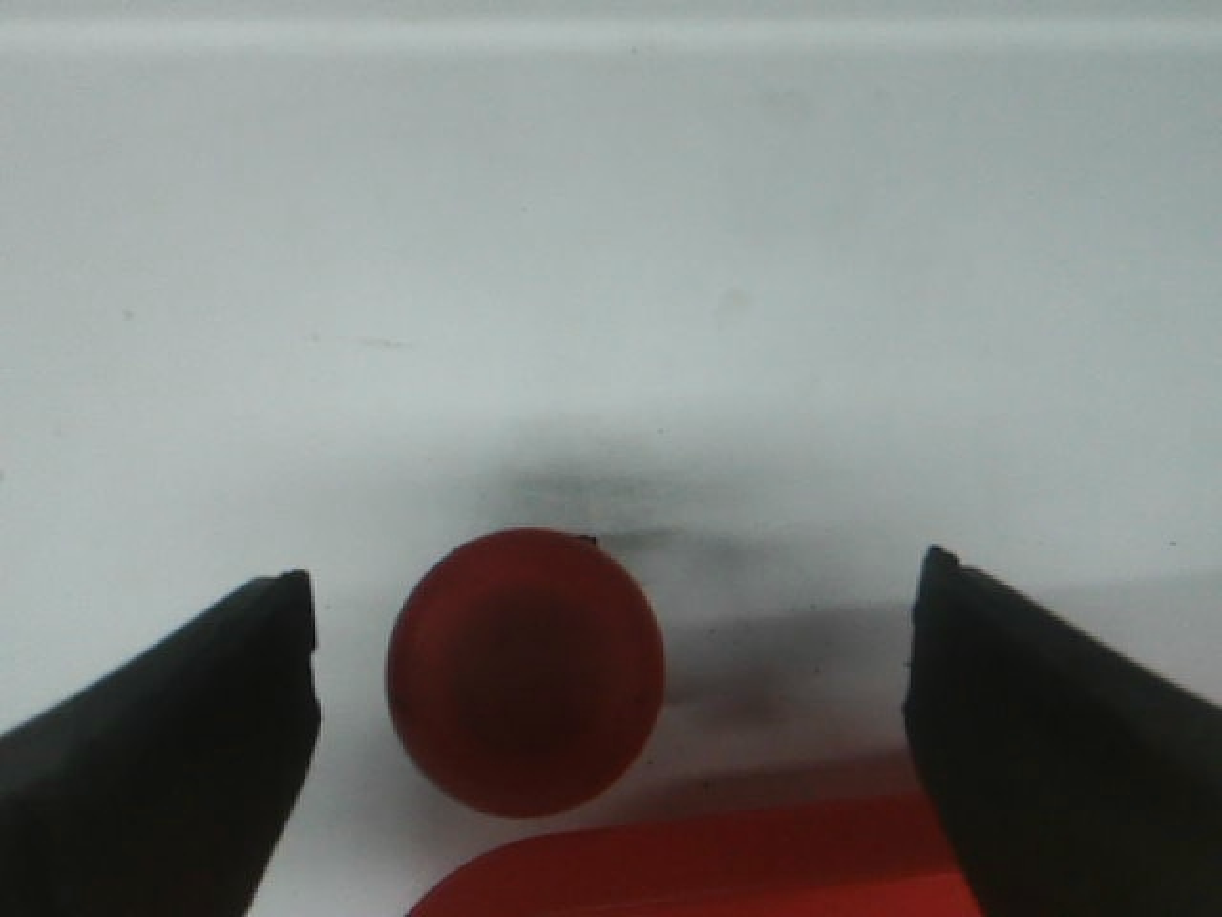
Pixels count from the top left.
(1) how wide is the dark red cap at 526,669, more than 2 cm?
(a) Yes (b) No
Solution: (a)
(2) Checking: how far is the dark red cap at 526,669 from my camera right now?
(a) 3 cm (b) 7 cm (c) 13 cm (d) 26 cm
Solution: (c)
